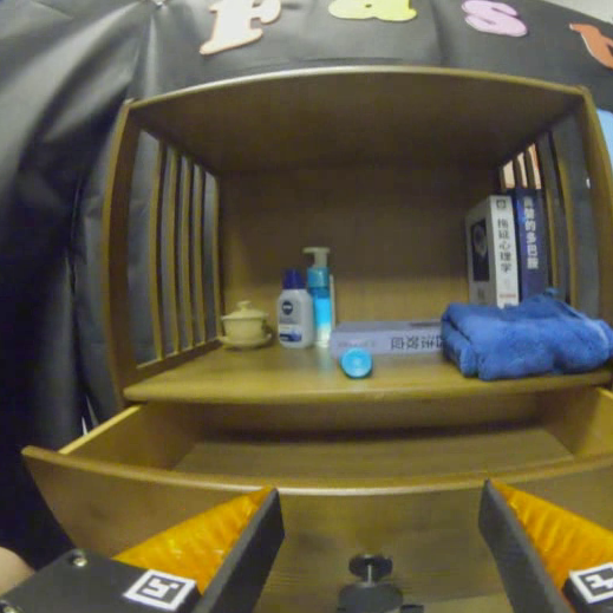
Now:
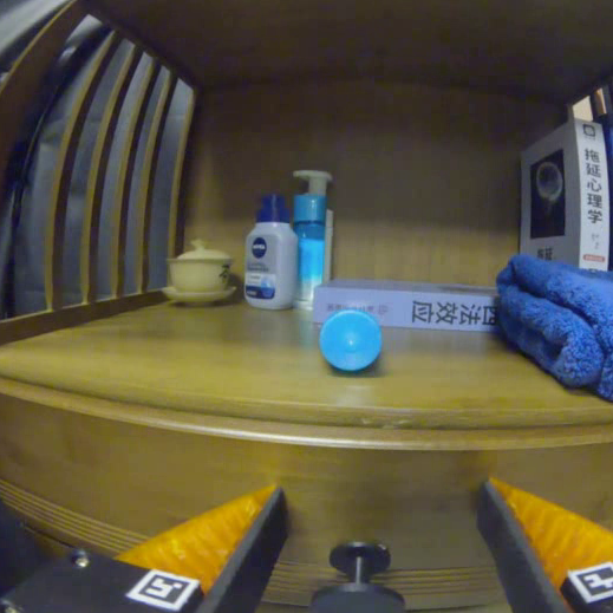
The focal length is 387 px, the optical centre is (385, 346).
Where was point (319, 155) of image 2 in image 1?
[317, 228]
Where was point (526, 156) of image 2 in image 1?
[467, 219]
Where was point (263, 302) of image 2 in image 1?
[294, 344]
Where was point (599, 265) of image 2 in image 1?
[511, 300]
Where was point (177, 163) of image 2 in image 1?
[214, 241]
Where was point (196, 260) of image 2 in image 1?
[243, 318]
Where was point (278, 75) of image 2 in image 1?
[279, 167]
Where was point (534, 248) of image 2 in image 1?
[475, 289]
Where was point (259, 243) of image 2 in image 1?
[287, 305]
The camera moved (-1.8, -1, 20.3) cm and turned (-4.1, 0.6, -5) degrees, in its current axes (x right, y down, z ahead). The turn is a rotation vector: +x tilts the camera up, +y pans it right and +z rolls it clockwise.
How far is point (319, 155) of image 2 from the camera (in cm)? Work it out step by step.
In image 1: (317, 228)
Lens distortion: too large to triangulate
Depth by eye ≈ 44.0 cm
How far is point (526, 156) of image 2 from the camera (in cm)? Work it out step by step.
In image 1: (467, 219)
Lens distortion: too large to triangulate
Depth by eye ≈ 42.1 cm
